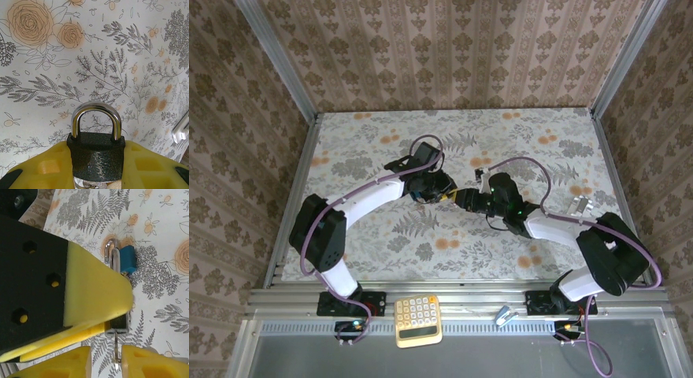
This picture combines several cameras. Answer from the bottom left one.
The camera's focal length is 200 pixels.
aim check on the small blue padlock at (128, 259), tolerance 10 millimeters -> No.
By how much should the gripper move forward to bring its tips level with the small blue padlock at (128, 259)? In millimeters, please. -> 173
